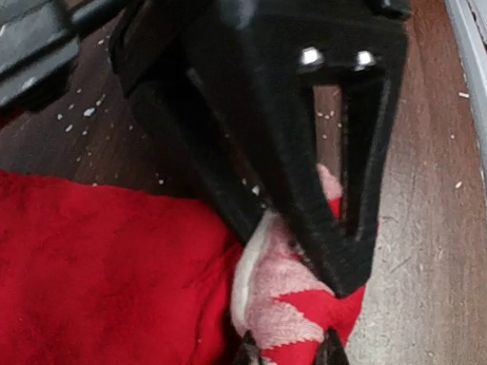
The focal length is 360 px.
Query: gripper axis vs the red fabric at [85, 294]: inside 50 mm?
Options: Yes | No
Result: No
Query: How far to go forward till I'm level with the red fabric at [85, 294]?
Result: 0.8 cm
